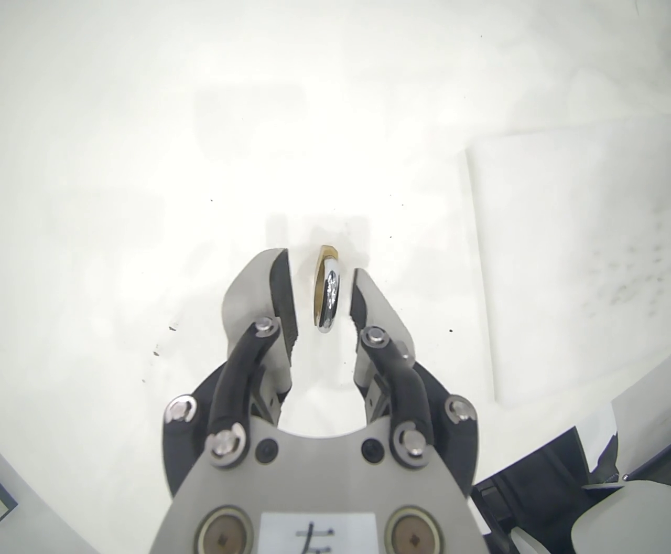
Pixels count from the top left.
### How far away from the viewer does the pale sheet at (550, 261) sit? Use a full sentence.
The pale sheet at (550, 261) sits 176 mm from the camera.

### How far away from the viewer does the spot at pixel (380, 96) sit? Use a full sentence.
The spot at pixel (380, 96) sits 152 mm from the camera.

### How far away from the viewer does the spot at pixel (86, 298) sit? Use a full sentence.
The spot at pixel (86, 298) sits 167 mm from the camera.

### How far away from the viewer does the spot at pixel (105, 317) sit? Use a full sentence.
The spot at pixel (105, 317) sits 170 mm from the camera.

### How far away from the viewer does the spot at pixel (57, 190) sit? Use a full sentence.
The spot at pixel (57, 190) sits 152 mm from the camera.

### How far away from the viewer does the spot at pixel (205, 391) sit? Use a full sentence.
The spot at pixel (205, 391) sits 77 mm from the camera.

